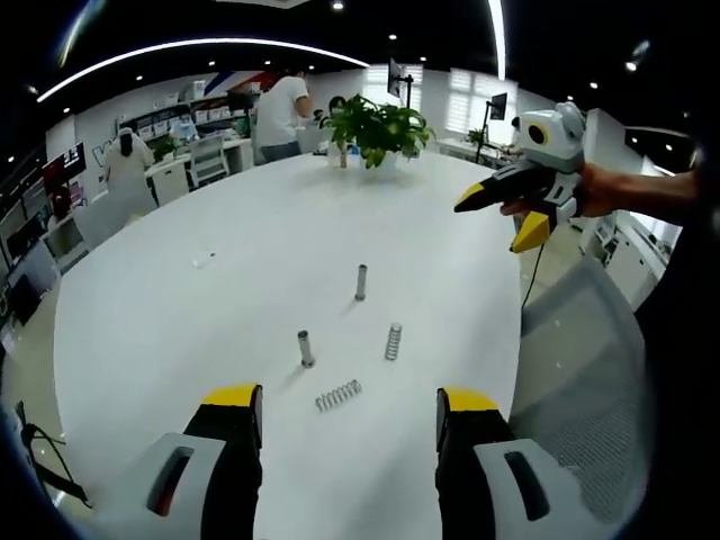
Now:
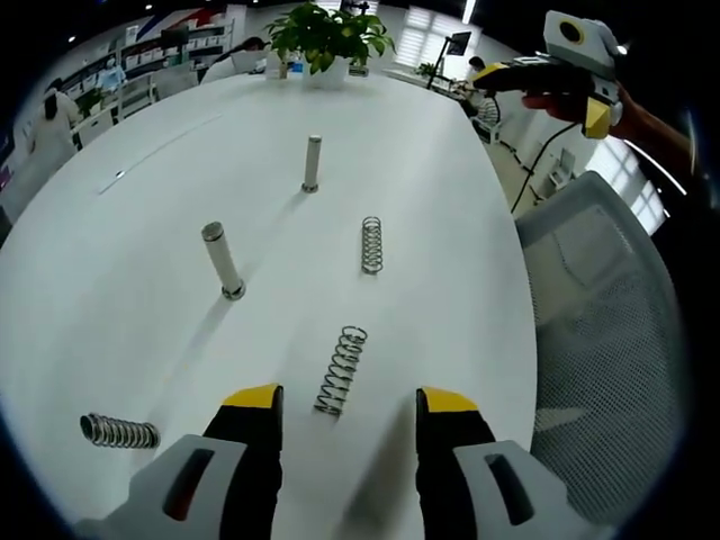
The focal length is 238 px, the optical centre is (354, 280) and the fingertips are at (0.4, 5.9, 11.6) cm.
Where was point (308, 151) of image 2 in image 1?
[359, 274]
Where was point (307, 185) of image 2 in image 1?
[358, 295]
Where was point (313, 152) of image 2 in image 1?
[362, 274]
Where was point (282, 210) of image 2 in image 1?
[340, 313]
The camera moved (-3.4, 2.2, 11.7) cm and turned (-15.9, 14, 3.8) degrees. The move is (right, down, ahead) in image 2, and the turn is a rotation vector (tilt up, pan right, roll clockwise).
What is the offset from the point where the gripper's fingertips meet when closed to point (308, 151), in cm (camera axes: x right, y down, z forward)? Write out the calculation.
Same point in image 1: (359, 274)
Lens distortion: too large to triangulate
Depth by eye ≈ 18.9 cm
Right of the camera ≈ -4.1 cm
Down from the camera ≈ -11.7 cm
From the fingertips = (right, down, depth) - fingertips = (-4.1, -11.7, 18.9) - (0.4, 5.9, 11.6) = (-4.5, -17.6, 7.3) cm
Between the fingers? no
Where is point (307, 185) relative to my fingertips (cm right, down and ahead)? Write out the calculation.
Same point in image 1: (358, 295)
Lens distortion: too large to triangulate
Depth by eye ≈ 21.8 cm
Right of the camera ≈ -4.6 cm
Down from the camera ≈ -9.4 cm
From the fingertips = (right, down, depth) - fingertips = (-4.6, -9.4, 21.8) - (0.4, 5.9, 11.6) = (-5.0, -15.3, 10.2) cm
Between the fingers? no
